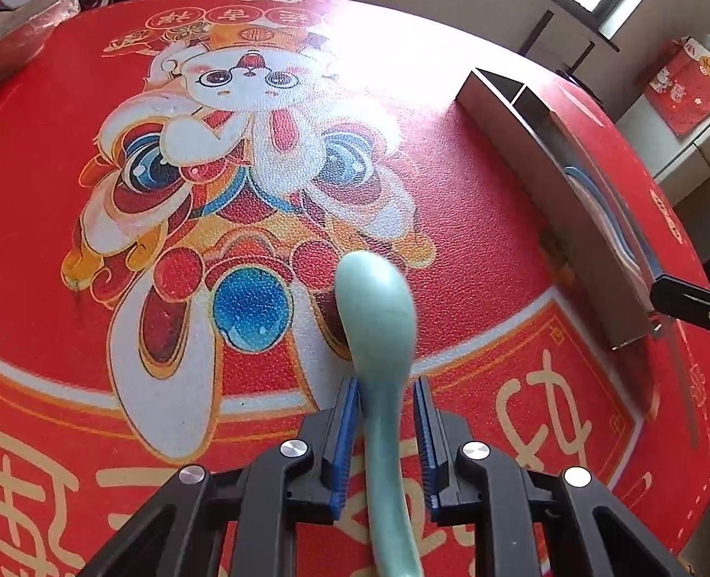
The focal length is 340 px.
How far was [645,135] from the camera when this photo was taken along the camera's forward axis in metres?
1.165

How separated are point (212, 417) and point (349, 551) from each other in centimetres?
7.4

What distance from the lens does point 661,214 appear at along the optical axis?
0.381 metres

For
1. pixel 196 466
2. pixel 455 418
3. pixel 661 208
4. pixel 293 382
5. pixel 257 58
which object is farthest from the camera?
pixel 661 208

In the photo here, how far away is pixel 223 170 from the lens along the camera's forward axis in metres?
0.169

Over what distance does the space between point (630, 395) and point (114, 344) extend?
311 millimetres

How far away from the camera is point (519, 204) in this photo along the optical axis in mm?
230

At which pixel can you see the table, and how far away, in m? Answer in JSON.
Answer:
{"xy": [487, 272], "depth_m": 0.186}

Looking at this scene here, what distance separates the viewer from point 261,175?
17.4 centimetres

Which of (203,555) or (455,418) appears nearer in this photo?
(203,555)

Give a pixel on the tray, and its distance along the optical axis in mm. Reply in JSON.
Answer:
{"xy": [563, 197], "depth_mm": 206}

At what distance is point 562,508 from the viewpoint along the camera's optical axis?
5.4 centimetres

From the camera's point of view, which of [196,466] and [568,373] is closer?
[196,466]

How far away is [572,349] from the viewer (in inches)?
7.05

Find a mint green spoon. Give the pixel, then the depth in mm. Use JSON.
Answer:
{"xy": [378, 318], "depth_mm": 125}

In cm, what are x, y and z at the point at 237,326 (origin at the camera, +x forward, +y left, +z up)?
(13.4, 4.9, -1.5)

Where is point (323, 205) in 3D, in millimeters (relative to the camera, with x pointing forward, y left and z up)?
(176, 17, 44)

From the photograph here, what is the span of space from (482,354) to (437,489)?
10.2 cm

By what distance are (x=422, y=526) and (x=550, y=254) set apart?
0.641ft

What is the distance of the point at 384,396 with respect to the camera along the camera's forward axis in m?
0.121
